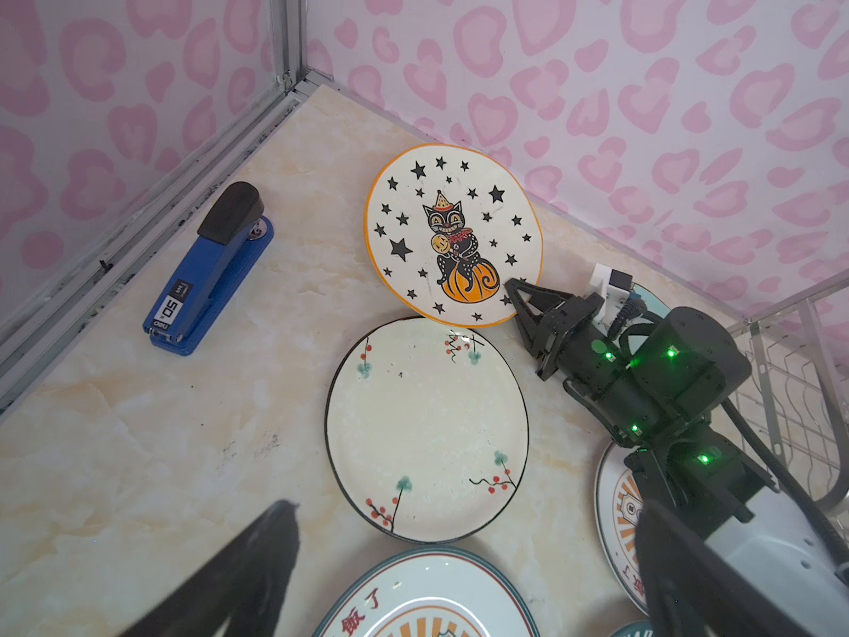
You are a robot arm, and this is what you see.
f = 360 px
If I flick the blue stapler sideways toward whichever left-or-right border of the image is closest, does it go right or left?
Options: left | right
Answer:
left
Imagine wiping the image blank with a sideways stroke beginning at the left border. Does the blue stapler vanish ahead of the centre point?
Options: no | yes
Answer:
yes
